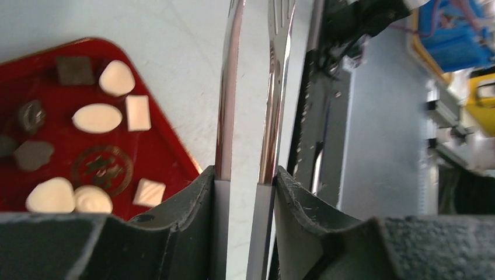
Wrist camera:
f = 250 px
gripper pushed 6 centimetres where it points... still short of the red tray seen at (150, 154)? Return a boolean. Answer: true
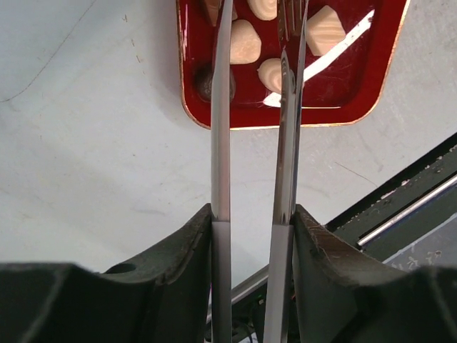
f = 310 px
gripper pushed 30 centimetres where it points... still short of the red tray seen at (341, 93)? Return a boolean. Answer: false
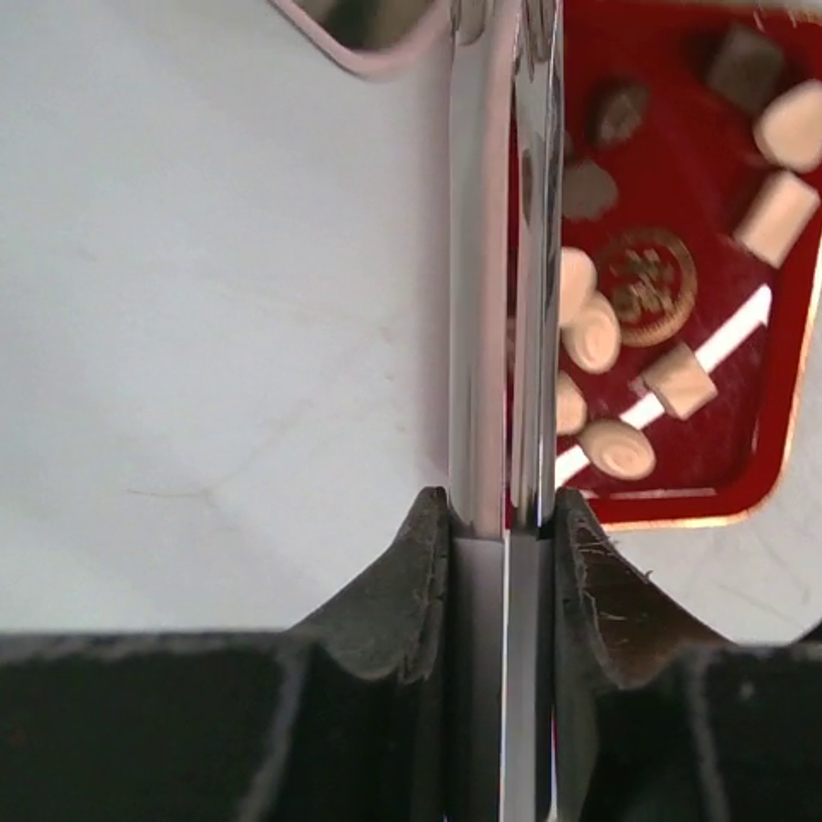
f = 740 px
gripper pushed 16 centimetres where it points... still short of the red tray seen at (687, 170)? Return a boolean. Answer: true
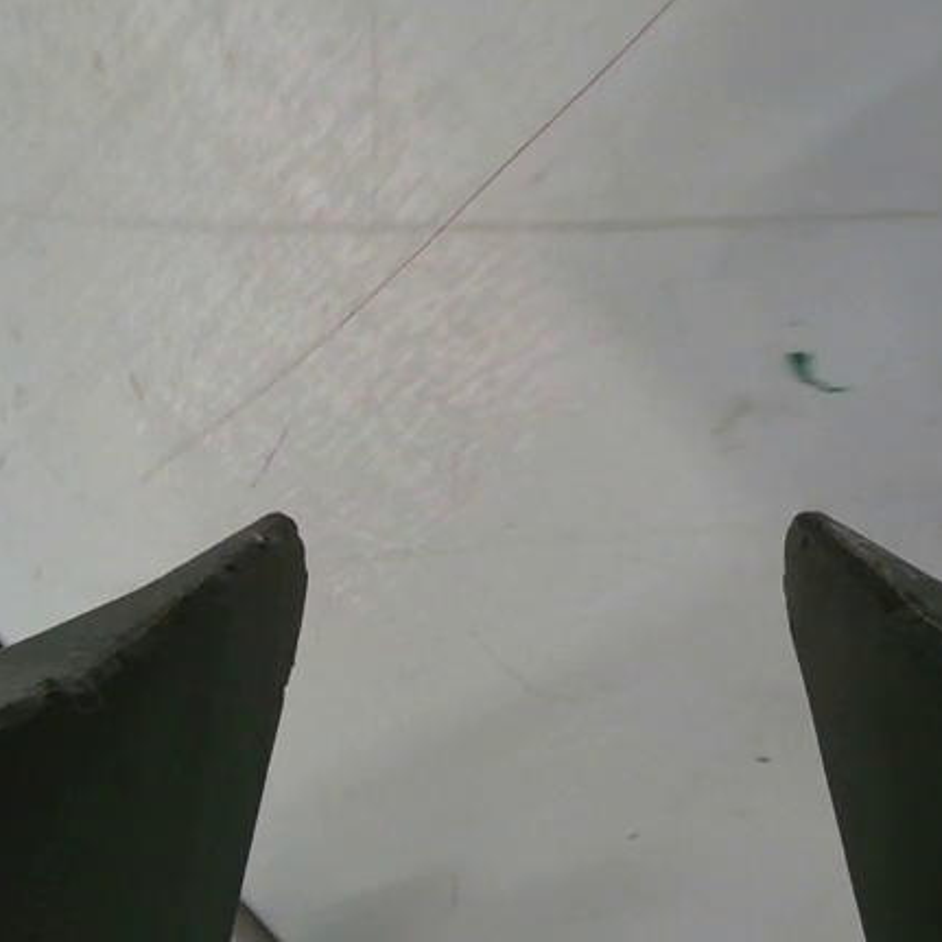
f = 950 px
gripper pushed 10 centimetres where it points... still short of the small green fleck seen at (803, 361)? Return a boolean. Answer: false
